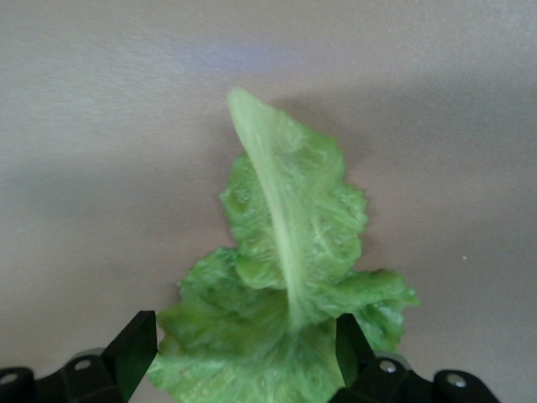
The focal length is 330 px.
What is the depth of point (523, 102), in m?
0.12
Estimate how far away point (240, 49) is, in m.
0.12
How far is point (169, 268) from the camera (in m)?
0.15
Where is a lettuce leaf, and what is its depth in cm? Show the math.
Pixel: (250, 327)
Edge pixels: (220, 248), (404, 307)
Apparent span = sqrt((404 - 220)^2 + (307 - 248)^2) = 193 px
Physical span: about 8.8 cm
Depth = focal length * physical span / apparent span = 330 * 8.8 / 193 = 15.0 cm
